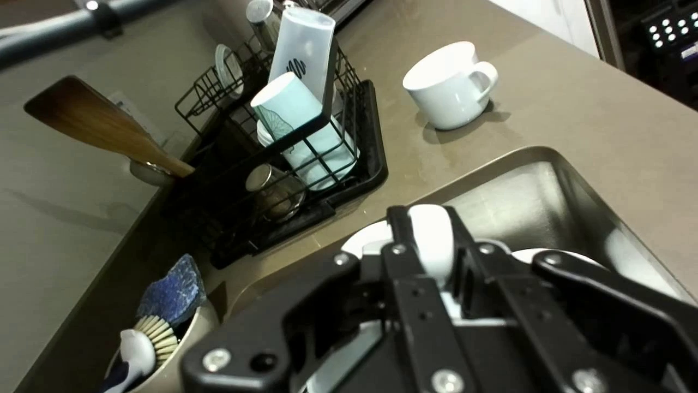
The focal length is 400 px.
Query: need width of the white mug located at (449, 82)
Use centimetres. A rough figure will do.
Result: 9 centimetres
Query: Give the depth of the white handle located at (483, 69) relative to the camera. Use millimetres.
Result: 430 millimetres
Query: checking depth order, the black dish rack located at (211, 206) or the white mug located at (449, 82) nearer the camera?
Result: The white mug
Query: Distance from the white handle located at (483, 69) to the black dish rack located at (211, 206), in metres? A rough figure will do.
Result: 0.38 metres
